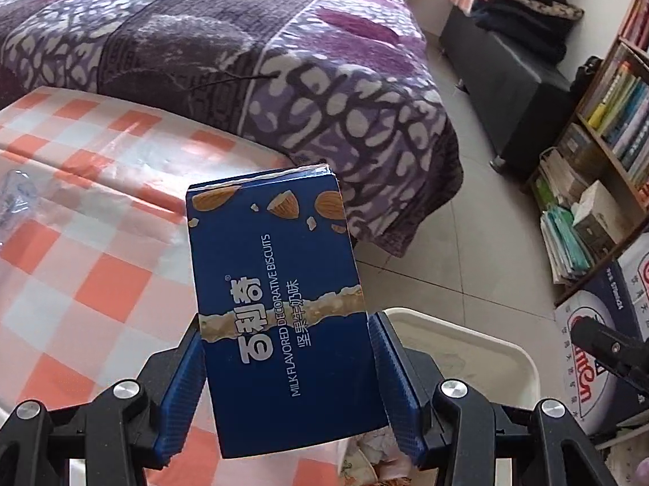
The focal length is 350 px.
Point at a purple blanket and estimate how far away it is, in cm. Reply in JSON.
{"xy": [207, 29], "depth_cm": 47.0}
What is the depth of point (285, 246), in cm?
11.6
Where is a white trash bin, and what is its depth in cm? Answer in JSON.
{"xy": [520, 359], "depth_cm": 32.1}
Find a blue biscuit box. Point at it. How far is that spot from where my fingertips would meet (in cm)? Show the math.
Where the fingertips would meet: at (290, 327), depth: about 13.1 cm
Blue biscuit box: at (280, 309), depth: about 11.1 cm
Ahead = object depth - fingertip depth = 11.1 - 13.1 = -2.0 cm
Right of the fingertips: about -0.3 cm
Down from the fingertips: about -1.1 cm
Total distance = sqrt(ahead^2 + right^2 + down^2) = sqrt((-2.0)^2 + (-0.3)^2 + (-1.1)^2) = 2.3 cm
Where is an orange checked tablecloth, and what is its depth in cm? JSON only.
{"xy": [80, 257], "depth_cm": 29.3}
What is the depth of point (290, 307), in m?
0.111
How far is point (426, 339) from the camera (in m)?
0.339
